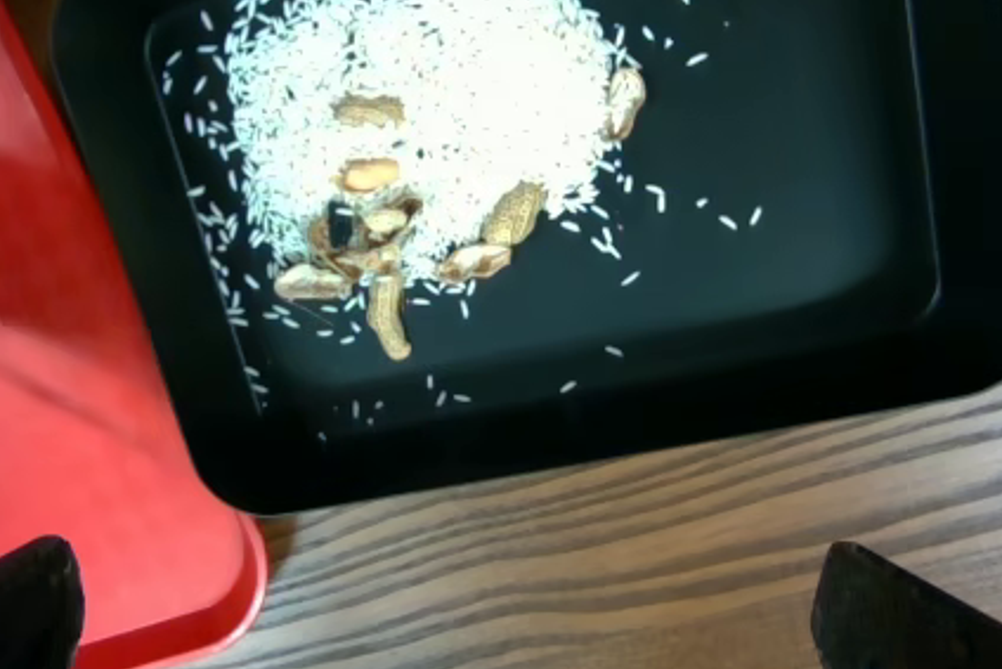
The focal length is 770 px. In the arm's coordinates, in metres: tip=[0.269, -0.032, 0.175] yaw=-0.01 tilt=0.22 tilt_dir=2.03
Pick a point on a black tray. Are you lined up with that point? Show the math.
Black tray: pixel (856, 308)
Going straight down, the gripper lands at: (501, 277)
Offset right in the picture ≈ 0.121 m
Offset up in the picture ≈ -0.006 m
Picture right, in the arm's axes = (cos(yaw), sin(yaw)) = (cos(-0.01), sin(-0.01)) = (1.000, -0.010)
Picture up, in the arm's axes = (-sin(yaw), cos(yaw)) = (0.010, 1.000)
Move = offset right * picture right + offset up * picture up = 0.121 * (1.000, -0.010) + (-0.006) * (0.010, 1.000) = (0.121, -0.007) m
Target = tip + move = (0.269, -0.032) + (0.121, -0.007) = (0.390, -0.039) m
Distance to move = sqrt(0.121^2 + (-0.007)^2) = 0.121 m
Lined up (within 0.02 m)? 0.121 >= 0.02, so no
